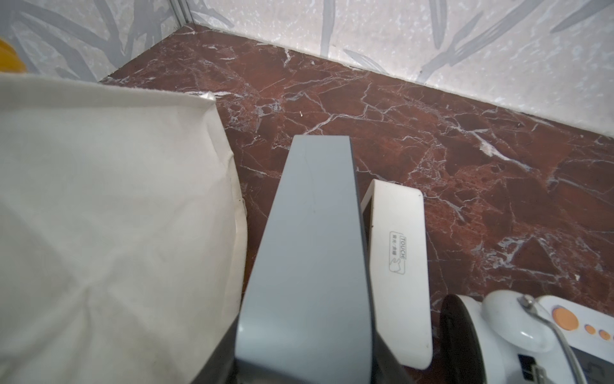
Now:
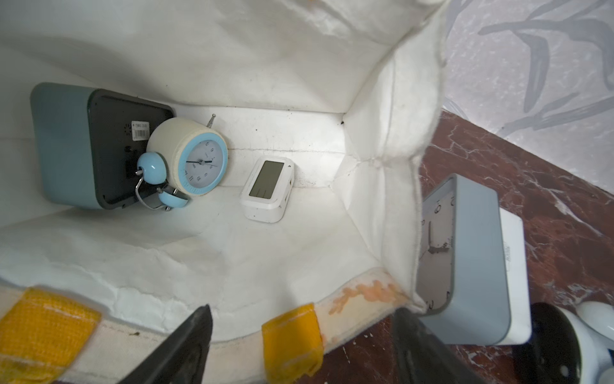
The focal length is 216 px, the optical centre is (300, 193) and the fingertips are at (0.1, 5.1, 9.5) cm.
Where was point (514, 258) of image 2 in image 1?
[412, 252]
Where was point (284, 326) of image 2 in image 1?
out of view
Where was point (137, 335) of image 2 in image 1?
out of view
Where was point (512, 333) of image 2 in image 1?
[406, 358]
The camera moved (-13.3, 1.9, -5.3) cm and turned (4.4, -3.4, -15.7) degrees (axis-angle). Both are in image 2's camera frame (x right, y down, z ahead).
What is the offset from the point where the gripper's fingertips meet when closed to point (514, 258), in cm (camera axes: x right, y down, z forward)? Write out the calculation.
Same point in image 1: (412, 252)
Lens distortion: small
With the camera's turn undone = (412, 252) rotated by (-4.4, 3.4, 15.7) degrees = (408, 304)
Parallax in x = 408 − 514 = -106 px
Pixels from centre = 408 − 300 = 108 px
Depth = (focal length × move right − pixels from centre × move ahead) ÷ parallax = (216 × (-13.3) − 108 × (-5.3)) ÷ (-106) = (-2872.8 − (-572.4)) ÷ (-106) = -2300.4 ÷ (-106) = 21.7 cm
Right of the camera ≈ 21.6 cm
Down from the camera ≈ 6.1 cm
From the fingertips = (right, down, depth) − fingertips = (21.6, 6.1, 21.7) − (0.1, 5.1, 9.5) = (21.5, 1.0, 12.2) cm
Would the fingertips close on that exact spot? no
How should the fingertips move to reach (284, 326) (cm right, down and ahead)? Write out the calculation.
Same point in image 1: out of view, so can't triangulate
Estimated depth ≈ 14.4 cm
Right of the camera ≈ -1.0 cm
Down from the camera ≈ 8.3 cm
From the fingertips = (right, down, depth) − fingertips = (-1.0, 8.3, 14.4) − (0.1, 5.1, 9.5) = (-1.1, 3.2, 4.9) cm
Would the fingertips close on that exact spot? no
